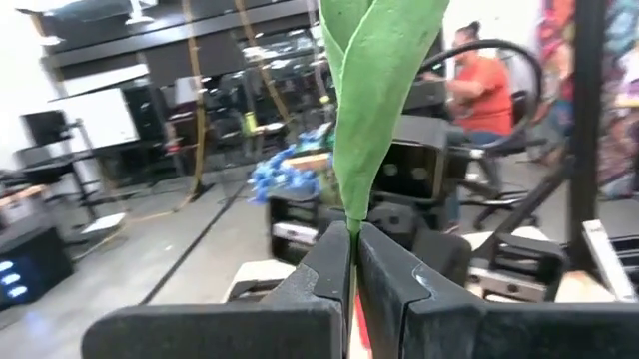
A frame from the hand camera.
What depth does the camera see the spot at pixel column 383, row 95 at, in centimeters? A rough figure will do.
9 centimeters
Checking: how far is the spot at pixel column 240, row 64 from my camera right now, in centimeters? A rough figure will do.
454 centimeters
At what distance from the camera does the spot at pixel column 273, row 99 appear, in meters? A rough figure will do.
4.62 meters
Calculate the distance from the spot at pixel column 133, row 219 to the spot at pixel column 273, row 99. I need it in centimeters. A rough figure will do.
242 centimeters
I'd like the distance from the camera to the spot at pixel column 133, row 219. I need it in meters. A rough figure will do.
4.01 meters
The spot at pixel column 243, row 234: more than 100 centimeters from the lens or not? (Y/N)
Y
